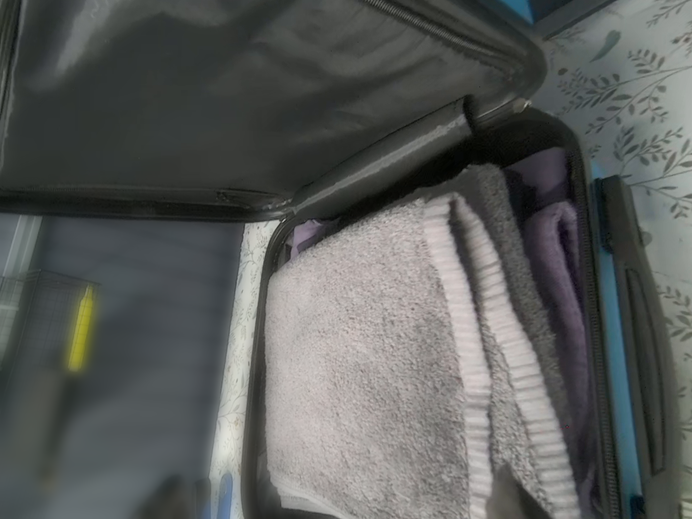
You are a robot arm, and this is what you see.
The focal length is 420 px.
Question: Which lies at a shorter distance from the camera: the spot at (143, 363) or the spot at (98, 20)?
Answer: spot at (98, 20)

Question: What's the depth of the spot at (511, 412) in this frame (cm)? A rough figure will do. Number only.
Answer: 23

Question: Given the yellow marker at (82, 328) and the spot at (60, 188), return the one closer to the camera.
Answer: spot at (60, 188)

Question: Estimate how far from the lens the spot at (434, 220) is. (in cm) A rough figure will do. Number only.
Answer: 23

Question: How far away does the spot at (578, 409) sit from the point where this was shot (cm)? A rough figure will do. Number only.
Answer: 24

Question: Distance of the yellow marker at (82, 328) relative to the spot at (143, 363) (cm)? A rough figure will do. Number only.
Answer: 20

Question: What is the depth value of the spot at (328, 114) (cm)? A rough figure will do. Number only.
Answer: 31

